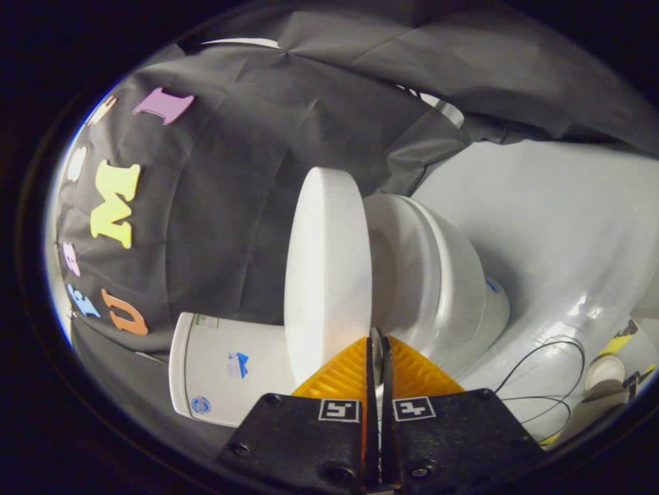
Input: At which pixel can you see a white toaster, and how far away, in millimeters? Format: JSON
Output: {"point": null, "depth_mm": null}
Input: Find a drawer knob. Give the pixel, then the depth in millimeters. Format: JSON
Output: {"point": null, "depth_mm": null}
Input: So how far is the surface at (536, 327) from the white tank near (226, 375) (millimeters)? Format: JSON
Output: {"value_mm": 699}
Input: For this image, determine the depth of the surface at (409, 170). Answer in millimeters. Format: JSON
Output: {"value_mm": 839}
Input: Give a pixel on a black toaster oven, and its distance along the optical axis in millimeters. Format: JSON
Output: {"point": null, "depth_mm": null}
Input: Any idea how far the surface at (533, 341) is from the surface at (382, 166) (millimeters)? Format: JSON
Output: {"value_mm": 912}
